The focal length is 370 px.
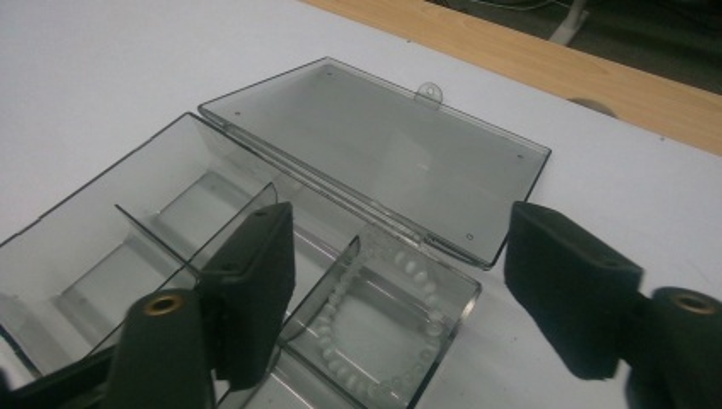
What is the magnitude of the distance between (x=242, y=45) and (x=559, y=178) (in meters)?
0.28

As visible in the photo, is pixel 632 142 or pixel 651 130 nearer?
pixel 632 142

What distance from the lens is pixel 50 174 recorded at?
247mm

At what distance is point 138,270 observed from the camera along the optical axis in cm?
20.3

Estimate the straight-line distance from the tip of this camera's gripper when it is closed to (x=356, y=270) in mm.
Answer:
85

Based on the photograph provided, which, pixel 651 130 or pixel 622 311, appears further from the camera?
pixel 651 130

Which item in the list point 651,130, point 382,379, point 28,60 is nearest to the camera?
point 382,379

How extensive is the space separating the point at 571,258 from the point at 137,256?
216 millimetres

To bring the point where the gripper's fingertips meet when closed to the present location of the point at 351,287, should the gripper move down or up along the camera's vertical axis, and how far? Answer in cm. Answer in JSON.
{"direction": "down", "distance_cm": 3.6}

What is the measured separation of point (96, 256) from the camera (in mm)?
203

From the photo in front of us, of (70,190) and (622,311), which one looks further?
(70,190)

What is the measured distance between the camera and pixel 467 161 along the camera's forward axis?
0.785 feet

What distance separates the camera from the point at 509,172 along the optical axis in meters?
0.23

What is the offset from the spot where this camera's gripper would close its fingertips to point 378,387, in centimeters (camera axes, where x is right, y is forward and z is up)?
(-0.1, 5.0, -7.4)

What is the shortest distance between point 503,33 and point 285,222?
349mm

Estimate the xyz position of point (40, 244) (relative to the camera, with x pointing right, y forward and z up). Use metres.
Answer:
(-0.153, 0.175, -0.019)

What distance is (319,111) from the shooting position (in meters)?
0.27

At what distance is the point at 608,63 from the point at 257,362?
379 millimetres

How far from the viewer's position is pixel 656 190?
0.737 ft

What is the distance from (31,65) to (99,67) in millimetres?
62

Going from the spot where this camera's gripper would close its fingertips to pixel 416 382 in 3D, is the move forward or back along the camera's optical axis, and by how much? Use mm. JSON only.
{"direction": "forward", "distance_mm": 52}

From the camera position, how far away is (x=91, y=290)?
197 mm

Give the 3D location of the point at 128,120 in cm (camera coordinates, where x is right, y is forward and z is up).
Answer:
(-17.4, 27.6, 6.3)

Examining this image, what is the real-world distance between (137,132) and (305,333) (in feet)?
0.66

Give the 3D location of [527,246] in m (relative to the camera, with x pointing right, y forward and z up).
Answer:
(0.041, 0.090, -0.010)

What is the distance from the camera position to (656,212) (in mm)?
215

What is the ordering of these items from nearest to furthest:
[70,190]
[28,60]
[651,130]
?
[70,190]
[651,130]
[28,60]
